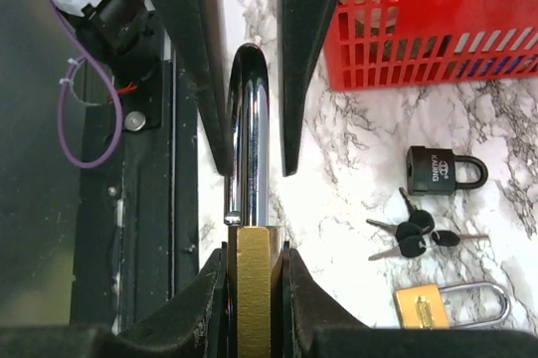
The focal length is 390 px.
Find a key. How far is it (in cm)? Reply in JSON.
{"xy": [413, 247], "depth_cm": 43.0}
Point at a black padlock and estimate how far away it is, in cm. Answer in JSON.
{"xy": [430, 165], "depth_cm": 43.8}
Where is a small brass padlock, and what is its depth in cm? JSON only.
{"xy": [419, 303], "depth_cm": 40.8}
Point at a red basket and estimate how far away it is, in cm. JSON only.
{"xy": [410, 25], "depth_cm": 37.5}
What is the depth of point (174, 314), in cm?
8.6
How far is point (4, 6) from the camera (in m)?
0.643
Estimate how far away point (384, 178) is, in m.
0.469
